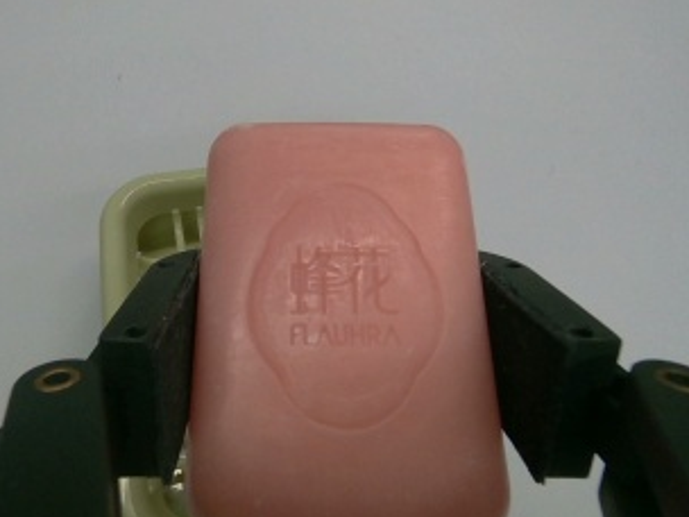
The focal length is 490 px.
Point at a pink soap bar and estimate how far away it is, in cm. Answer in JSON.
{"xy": [345, 429], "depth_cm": 7.4}
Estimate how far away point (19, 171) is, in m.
0.211
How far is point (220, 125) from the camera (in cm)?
23.1
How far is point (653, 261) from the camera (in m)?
0.208
